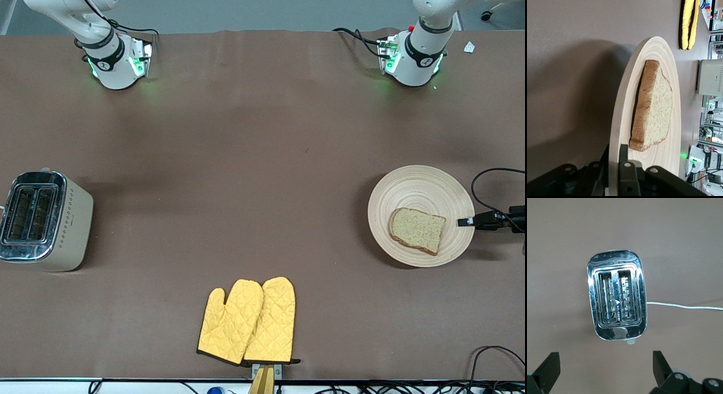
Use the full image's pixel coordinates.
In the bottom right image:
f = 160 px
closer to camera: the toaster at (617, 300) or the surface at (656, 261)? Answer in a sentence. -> The toaster at (617, 300) is the nearer one.
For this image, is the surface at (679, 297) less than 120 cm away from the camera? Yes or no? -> Yes
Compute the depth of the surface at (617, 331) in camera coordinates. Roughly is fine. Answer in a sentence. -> I'd say 44 cm.
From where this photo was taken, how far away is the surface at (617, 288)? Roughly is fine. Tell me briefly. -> Approximately 43 cm.
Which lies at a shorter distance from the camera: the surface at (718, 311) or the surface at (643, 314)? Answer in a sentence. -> The nearer one is the surface at (643, 314).
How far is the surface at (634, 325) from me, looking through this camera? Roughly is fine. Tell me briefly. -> Close to 43 cm.
